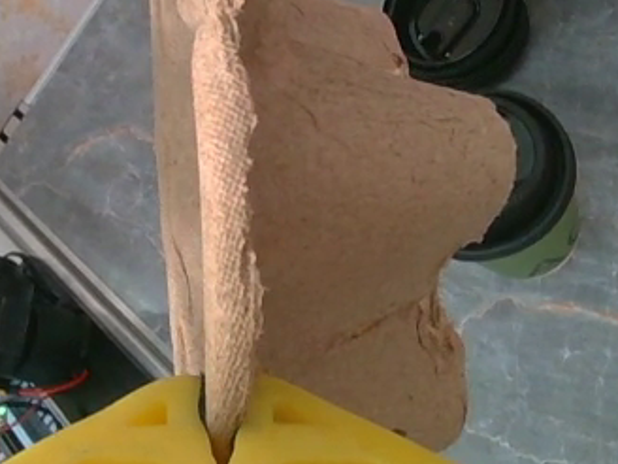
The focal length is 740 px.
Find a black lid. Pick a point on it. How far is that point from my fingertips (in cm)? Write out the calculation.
Where the fingertips would meet: at (231, 414), depth ≈ 9.3 cm
Black lid: at (545, 182), depth ≈ 34.0 cm
Ahead = object depth - fingertip depth = 34.0 - 9.3 = 24.7 cm
Right of the fingertips ≈ 14.6 cm
Down from the fingertips ≈ -1.4 cm
Total distance = sqrt(ahead^2 + right^2 + down^2) = sqrt(24.7^2 + 14.6^2 + (-1.4)^2) = 28.7 cm
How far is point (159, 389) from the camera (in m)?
0.086
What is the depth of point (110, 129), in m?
0.688
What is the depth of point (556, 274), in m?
0.433
